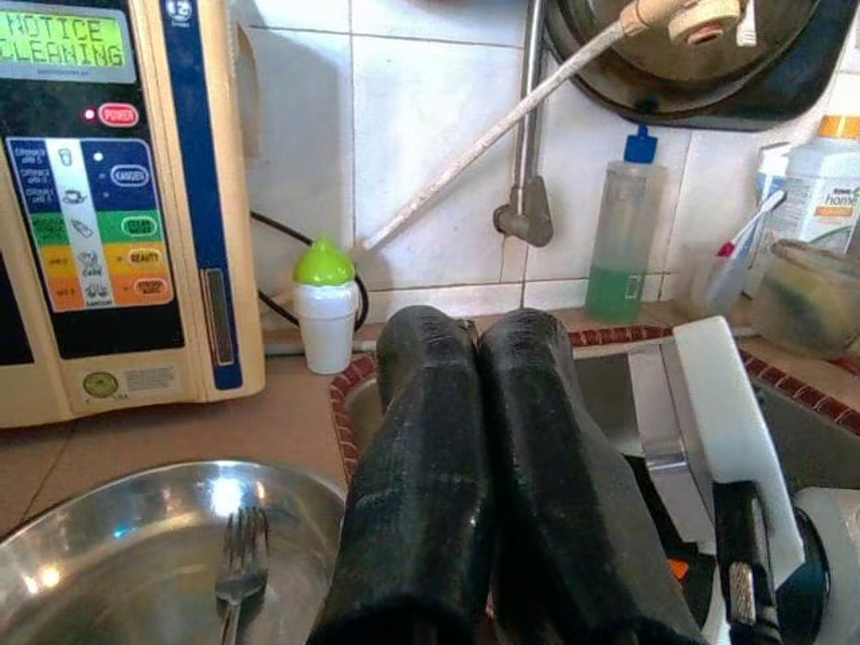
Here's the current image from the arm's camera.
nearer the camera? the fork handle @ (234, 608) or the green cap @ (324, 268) the fork handle
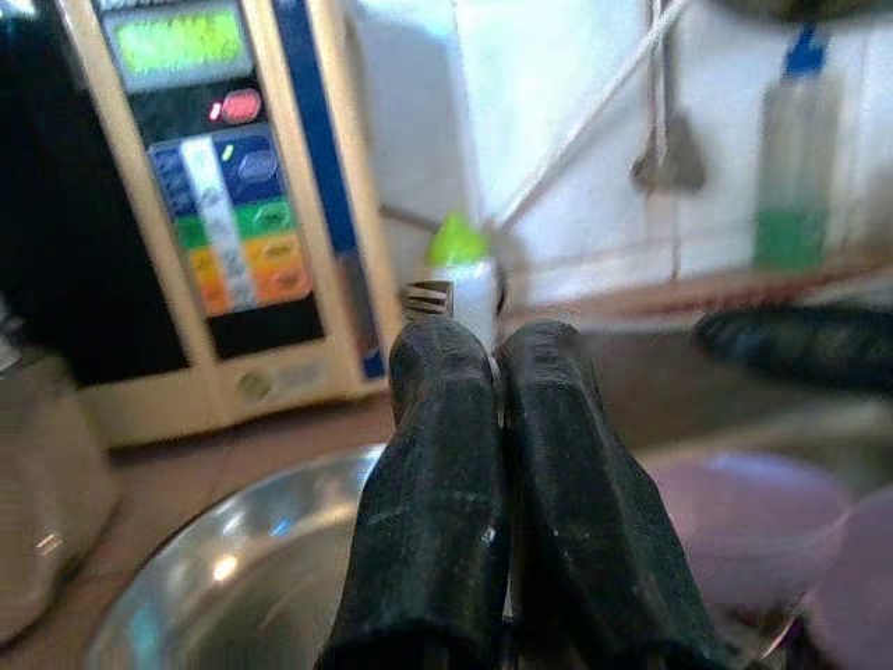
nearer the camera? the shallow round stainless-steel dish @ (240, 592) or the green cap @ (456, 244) the shallow round stainless-steel dish
